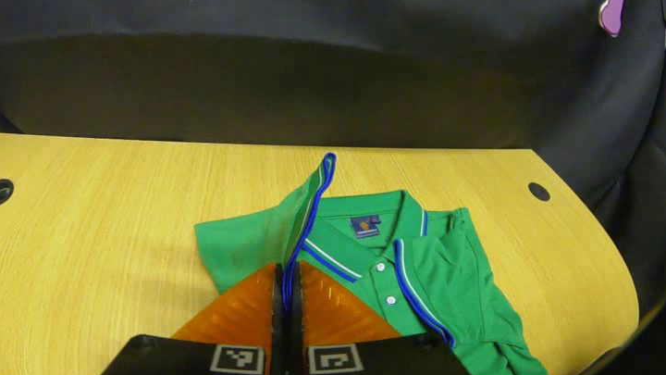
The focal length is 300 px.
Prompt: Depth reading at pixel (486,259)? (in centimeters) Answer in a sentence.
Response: The depth is 29.7 centimeters.

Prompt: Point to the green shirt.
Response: (442,269)

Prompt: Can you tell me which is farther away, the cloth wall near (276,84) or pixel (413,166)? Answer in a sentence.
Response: I think pixel (413,166).

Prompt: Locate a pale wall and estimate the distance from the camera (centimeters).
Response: No pale wall in view, so I can't say.

